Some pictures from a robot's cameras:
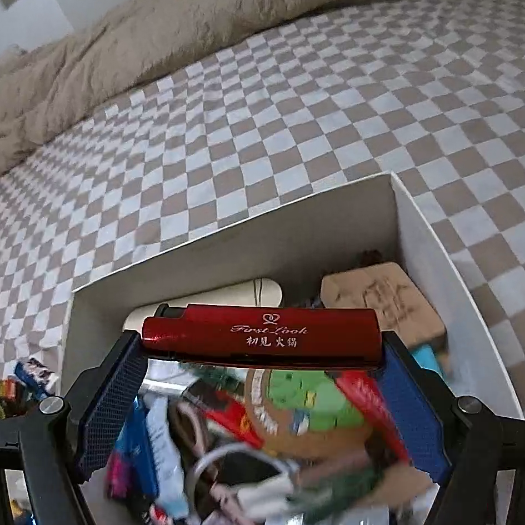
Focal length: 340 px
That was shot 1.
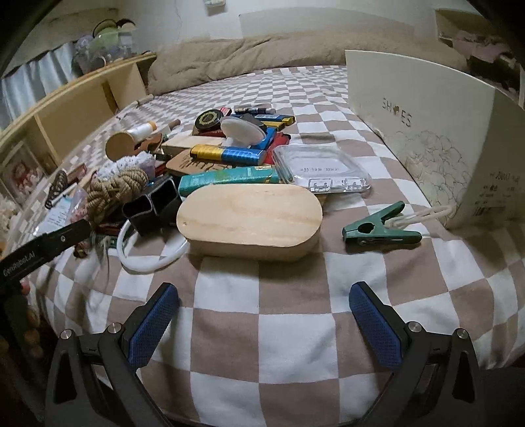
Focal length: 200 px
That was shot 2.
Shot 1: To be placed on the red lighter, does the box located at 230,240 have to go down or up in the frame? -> Down
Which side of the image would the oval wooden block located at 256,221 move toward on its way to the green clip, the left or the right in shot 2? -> Right
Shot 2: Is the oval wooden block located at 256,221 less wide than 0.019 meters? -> No
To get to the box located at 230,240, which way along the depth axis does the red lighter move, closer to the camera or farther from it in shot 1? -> Farther
